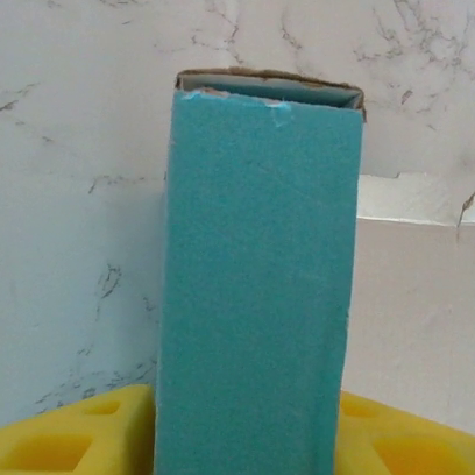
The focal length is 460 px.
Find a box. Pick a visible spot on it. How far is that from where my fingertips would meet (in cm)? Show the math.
Where the fingertips would meet: pixel (231, 410), depth ≈ 9.5 cm
Box: pixel (266, 148), depth ≈ 6.6 cm
Forward = object depth - fingertip depth = 6.6 - 9.5 = -2.9 cm
Right of the fingertips ≈ 0.5 cm
Down from the fingertips ≈ -4.7 cm
Distance = sqrt(forward^2 + right^2 + down^2) = sqrt((-2.9)^2 + 0.5^2 + (-4.7)^2) = 5.5 cm
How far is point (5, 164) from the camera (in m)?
0.154
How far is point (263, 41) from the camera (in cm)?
21.8
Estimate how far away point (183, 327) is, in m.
0.067
